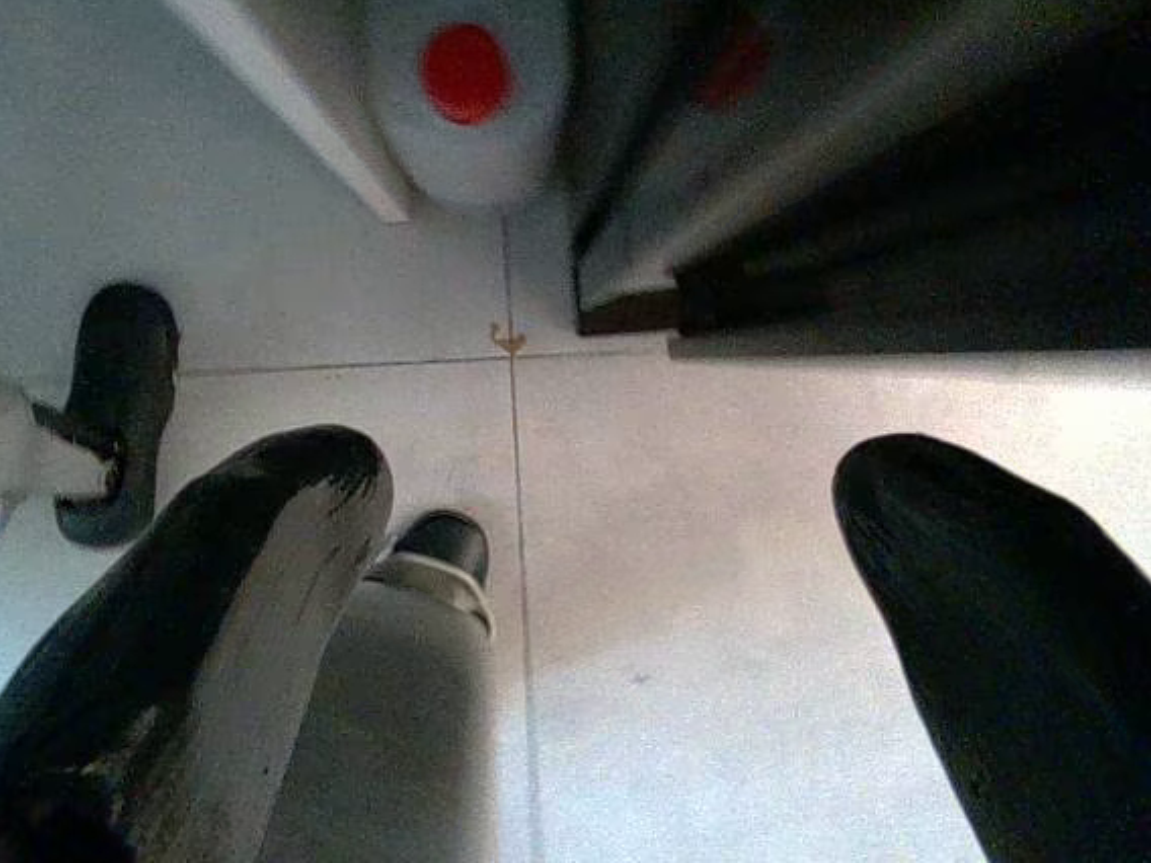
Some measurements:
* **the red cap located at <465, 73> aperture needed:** 1.9 inches
